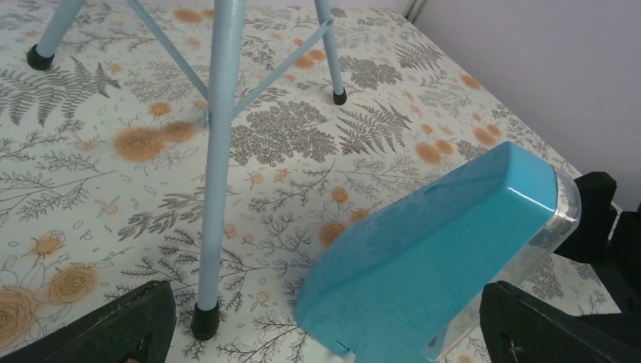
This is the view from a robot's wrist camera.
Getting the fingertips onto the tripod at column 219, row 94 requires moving 0.061 metres left, 0.038 metres up and 0.115 metres forward.
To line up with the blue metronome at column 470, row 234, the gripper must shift right.
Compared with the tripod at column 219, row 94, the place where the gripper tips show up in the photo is lower.
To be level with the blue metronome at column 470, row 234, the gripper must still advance 0.058 metres.
